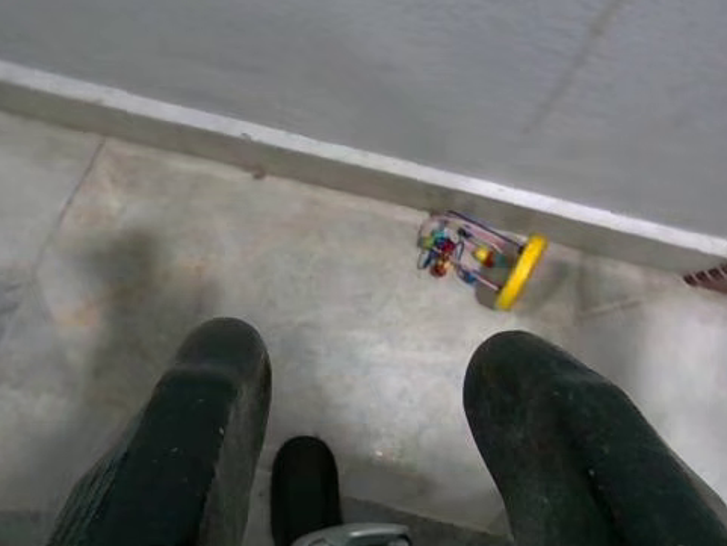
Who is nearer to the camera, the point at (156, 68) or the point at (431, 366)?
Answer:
the point at (156, 68)
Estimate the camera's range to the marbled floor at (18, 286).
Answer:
639 millimetres
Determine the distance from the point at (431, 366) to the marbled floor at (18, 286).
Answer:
459 millimetres
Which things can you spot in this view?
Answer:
I can see a beaded wire toy, a grey wall with a skirting, a pale stone-like floor, two dark gripper fingers, a black rounded object at the bottom and part of a dark reddish item at the right edge.
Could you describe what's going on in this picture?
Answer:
The camera looks down past two dark gripper fingers at a pale, smooth floor with faint seams and brownish stains. A grey wall with a light-edged skirting runs across the top, and a colourful object with a yellow base lies on its side beside it. A dark reddish item just peeks in at the right edge.
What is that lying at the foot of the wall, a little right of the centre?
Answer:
A colourful bead toy with a yellow base
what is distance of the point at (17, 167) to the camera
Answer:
663 millimetres
